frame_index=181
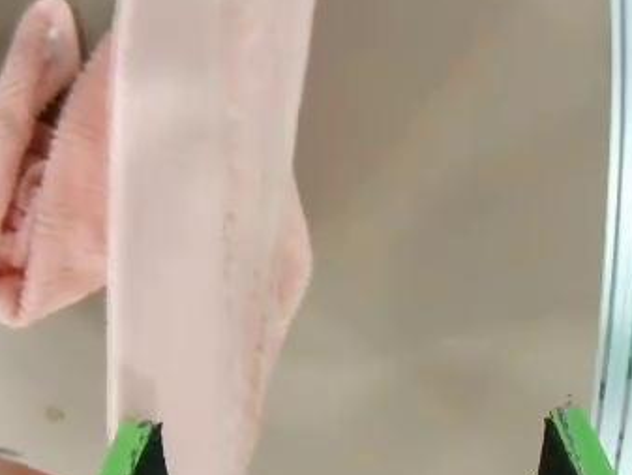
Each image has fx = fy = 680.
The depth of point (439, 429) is 56.7 centimetres.
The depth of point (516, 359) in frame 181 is 55.1 centimetres.
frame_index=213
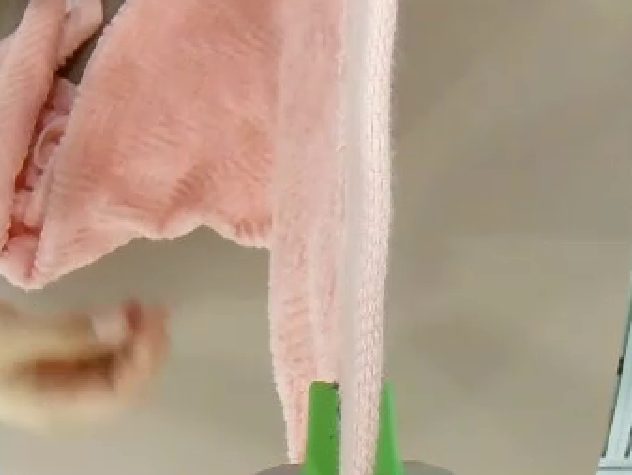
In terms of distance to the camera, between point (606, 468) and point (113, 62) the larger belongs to point (606, 468).
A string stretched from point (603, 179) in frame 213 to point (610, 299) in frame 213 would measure 10.1 centimetres.
